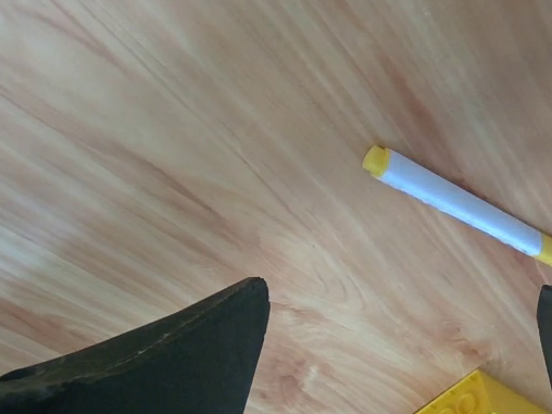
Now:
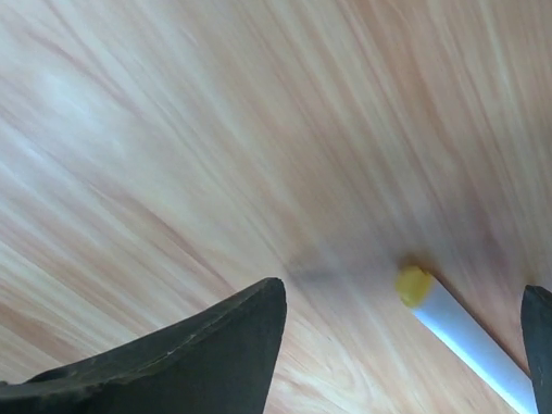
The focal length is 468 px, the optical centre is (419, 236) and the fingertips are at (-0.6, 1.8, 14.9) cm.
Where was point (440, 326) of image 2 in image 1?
[407, 179]
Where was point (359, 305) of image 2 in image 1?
[328, 200]
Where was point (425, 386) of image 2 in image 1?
[404, 270]
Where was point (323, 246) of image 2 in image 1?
[284, 144]
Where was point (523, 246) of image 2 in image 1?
[439, 100]
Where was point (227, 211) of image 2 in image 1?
[201, 134]
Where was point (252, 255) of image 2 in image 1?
[229, 173]
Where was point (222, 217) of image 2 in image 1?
[198, 142]
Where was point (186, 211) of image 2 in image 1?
[166, 145]
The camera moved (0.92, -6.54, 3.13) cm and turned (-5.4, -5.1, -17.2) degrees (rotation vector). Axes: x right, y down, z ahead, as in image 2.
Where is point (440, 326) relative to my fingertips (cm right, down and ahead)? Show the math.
In image 1: (407, 179)
Lens distortion: small
Corrected for the turn = (407, 179) rotated by (5.4, 5.1, 17.2) degrees = (473, 139)
Shift in y = 139 - 326 = -187 px
Pixels from centre = 139 - 236 = -97 px
Depth = (focal length * move down - pixels from centre * move ahead) / shift = (468 * (-6.54) - (-97) * 3.13) / (-187) = (-3060.72 - (-303.61)) / (-187) = -2757.11 / (-187) = 14.7 cm
Right of the camera = (x - centre x) * depth / focal length = (440 - 419) * 14.7 / 468 = 0.7 cm
Down from the camera = (y - centre y) * depth / focal length = (326 - 236) * 14.7 / 468 = 2.8 cm
From the fingertips = (right, down, depth) - fingertips = (0.7, 2.8, 14.7) - (-0.6, 1.8, 14.9) = (1.3, 1.0, -0.2) cm
Is that point where the fingertips would close? yes
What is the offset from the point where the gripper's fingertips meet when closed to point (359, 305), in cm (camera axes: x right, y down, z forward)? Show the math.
In image 1: (328, 200)
Lens distortion: small
Corrected for the turn = (328, 200) rotated by (5.4, 5.1, 17.2) degrees = (390, 137)
Shift in y = 137 - 305 = -168 px
Pixels from centre = 137 - 236 = -99 px
Depth = (focal length * move down - pixels from centre * move ahead) / shift = (468 * (-6.54) - (-99) * 3.13) / (-168) = (-3060.72 - (-309.87)) / (-168) = -2750.85 / (-168) = 16.4 cm
Right of the camera = (x - centre x) * depth / focal length = (359 - 419) * 16.4 / 468 = -2.1 cm
Down from the camera = (y - centre y) * depth / focal length = (305 - 236) * 16.4 / 468 = 2.4 cm
From the fingertips = (right, down, depth) - fingertips = (-2.1, 2.4, 16.4) - (-0.6, 1.8, 14.9) = (-1.5, 0.6, 1.5) cm
Is that point where the fingertips would close? maybe
